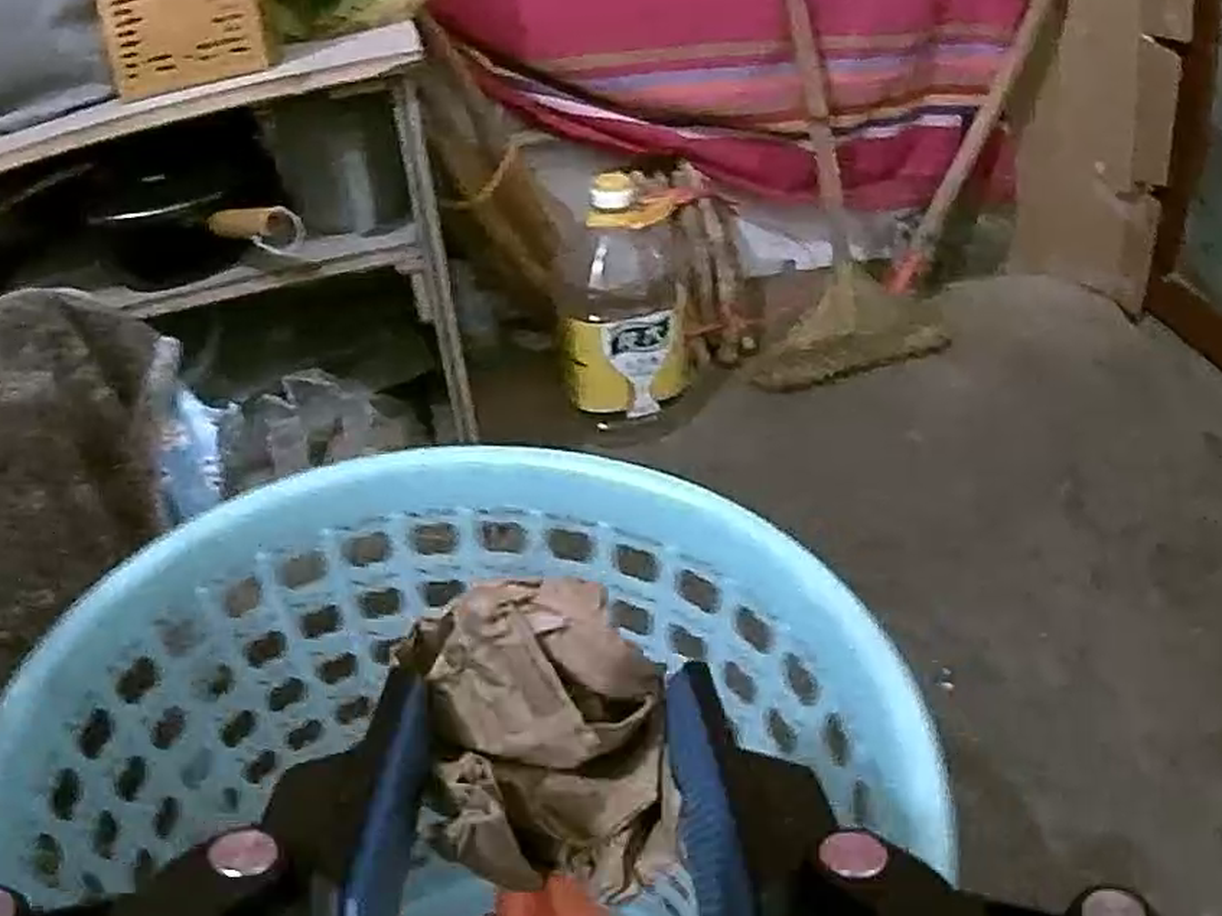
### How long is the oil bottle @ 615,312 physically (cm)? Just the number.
31.6

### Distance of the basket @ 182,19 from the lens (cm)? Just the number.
67.9

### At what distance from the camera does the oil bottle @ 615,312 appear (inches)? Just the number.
41.9

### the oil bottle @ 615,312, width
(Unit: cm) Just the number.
14.5

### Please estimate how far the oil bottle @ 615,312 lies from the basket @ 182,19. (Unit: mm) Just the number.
603

